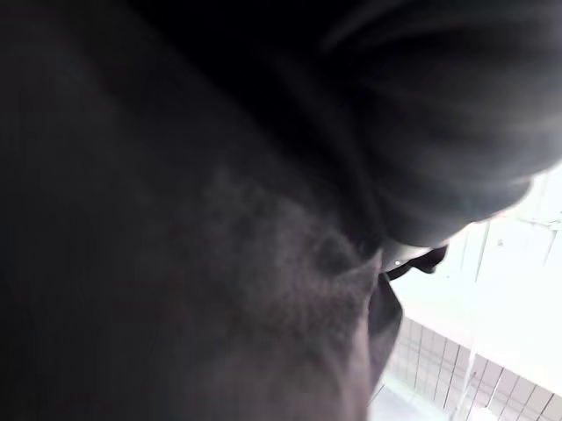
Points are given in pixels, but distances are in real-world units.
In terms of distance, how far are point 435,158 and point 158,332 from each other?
6.2cm

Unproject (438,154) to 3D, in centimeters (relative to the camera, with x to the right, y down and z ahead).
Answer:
(3.1, -1.3, 5.5)

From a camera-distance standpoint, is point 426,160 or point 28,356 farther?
point 426,160

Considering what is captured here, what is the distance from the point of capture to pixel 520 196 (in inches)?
2.39

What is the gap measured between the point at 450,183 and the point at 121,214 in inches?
2.53

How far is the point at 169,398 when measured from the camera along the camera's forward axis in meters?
0.039

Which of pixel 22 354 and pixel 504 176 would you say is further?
pixel 504 176

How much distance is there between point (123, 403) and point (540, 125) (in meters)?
0.098

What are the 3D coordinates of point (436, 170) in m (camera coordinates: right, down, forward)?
(0.031, -0.010, 0.055)

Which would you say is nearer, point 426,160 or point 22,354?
point 22,354

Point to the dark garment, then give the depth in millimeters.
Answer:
(220,220), 49 millimeters

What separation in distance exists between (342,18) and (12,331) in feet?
0.222

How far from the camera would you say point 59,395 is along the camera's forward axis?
3.2cm

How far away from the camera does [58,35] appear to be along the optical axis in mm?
37

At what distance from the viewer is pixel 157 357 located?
0.136 feet

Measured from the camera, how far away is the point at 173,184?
0.048 meters

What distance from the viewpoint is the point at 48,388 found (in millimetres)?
30

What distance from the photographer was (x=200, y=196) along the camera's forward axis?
0.159ft
